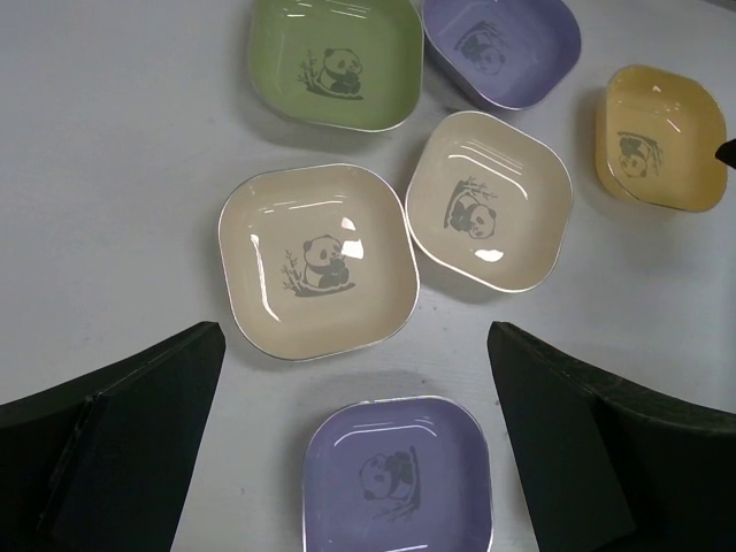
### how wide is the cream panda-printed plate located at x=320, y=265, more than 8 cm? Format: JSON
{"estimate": true}

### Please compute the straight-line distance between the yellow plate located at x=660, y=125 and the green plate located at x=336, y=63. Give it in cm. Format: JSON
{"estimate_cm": 34.9}

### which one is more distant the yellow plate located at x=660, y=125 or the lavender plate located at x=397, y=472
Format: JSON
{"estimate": "yellow plate"}

